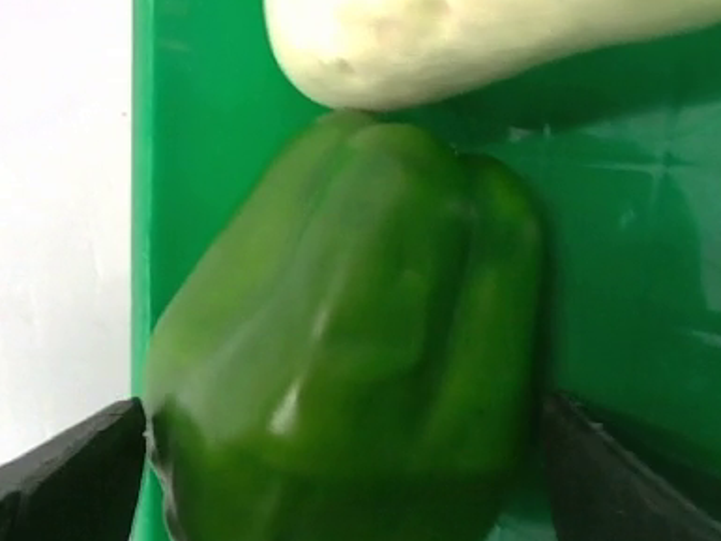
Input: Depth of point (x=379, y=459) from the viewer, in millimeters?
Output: roughly 122 millimeters
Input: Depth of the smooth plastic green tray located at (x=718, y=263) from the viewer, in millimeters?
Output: roughly 122 millimeters
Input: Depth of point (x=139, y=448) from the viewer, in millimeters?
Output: roughly 140 millimeters
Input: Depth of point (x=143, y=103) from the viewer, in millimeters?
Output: roughly 166 millimeters
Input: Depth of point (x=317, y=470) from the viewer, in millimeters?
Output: roughly 117 millimeters
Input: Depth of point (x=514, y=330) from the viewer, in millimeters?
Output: roughly 134 millimeters
